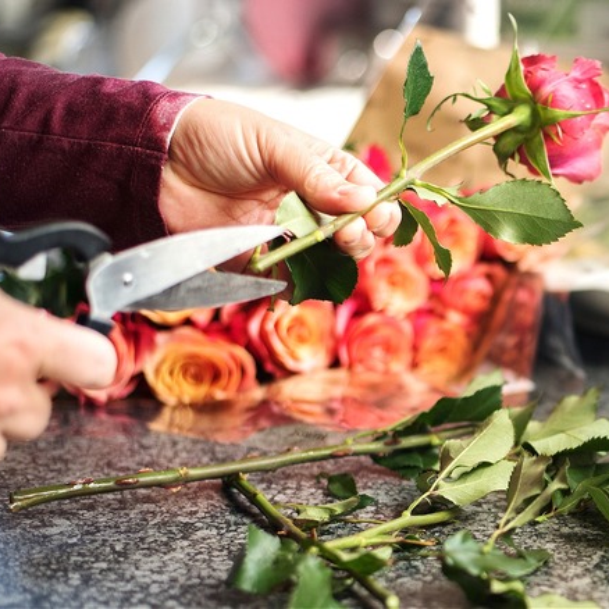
Checking: how far is the green stem at (221,470) from my camera right now?
Answer: Estimated at 38.0 inches.
